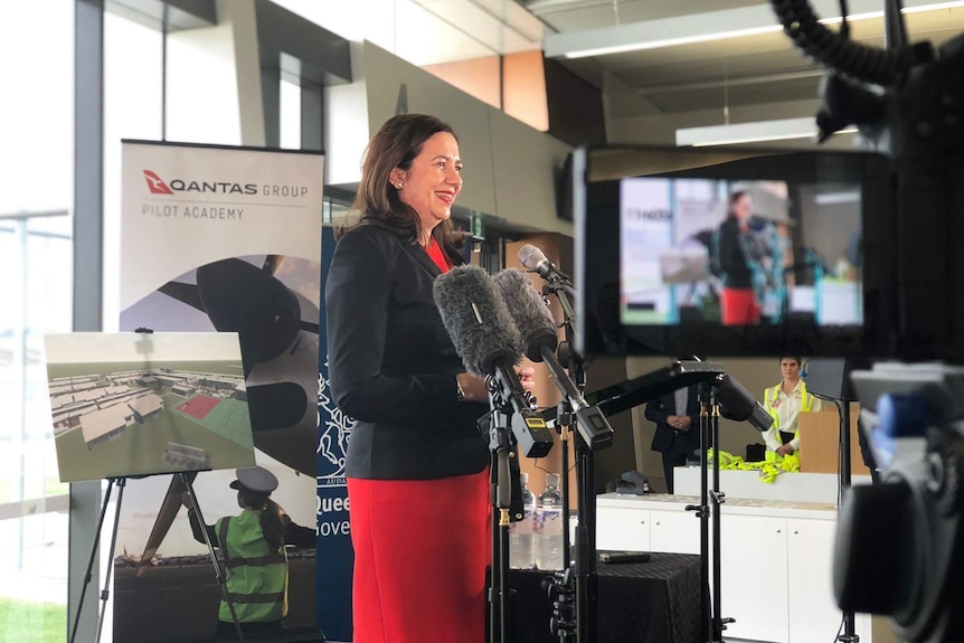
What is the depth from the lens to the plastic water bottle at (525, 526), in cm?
327.9
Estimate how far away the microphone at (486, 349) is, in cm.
178.1
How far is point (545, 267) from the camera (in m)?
2.139
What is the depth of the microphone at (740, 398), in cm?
302.5
